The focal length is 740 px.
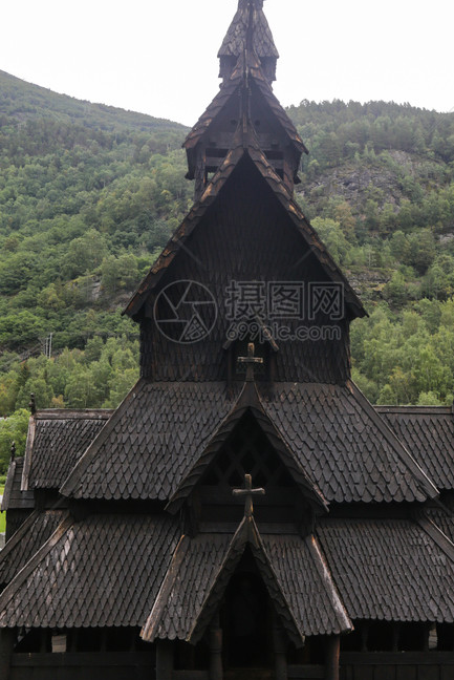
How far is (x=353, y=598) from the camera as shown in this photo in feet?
40.7

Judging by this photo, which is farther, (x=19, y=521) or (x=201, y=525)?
(x=19, y=521)

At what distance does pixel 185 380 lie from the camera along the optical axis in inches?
572

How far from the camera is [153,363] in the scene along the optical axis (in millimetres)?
14624

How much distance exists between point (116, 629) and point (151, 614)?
173cm

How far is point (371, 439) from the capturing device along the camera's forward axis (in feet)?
45.7

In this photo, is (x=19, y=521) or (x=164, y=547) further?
(x=19, y=521)

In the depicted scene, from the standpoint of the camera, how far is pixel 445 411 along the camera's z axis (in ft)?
50.9

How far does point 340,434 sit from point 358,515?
4.93ft

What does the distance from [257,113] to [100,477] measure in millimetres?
8231

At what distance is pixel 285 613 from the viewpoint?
1134 cm

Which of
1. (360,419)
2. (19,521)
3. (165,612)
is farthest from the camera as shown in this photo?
(19,521)

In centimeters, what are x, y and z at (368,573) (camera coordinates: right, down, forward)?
(245, 403, 1282)

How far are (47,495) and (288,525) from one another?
5.09 metres

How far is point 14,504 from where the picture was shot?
16.5 m

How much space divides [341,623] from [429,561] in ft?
7.80

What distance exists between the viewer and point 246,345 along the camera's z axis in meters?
14.1

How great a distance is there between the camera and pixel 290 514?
42.5ft

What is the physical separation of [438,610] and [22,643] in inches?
282

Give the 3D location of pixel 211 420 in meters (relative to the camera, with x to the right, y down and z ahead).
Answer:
(-0.29, 1.51, 13.95)

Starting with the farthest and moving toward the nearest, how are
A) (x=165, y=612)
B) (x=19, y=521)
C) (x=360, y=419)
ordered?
(x=19, y=521) → (x=360, y=419) → (x=165, y=612)

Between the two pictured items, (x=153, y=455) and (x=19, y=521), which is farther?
(x=19, y=521)

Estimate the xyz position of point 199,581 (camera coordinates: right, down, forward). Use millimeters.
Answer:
(-434, 3895, 12055)
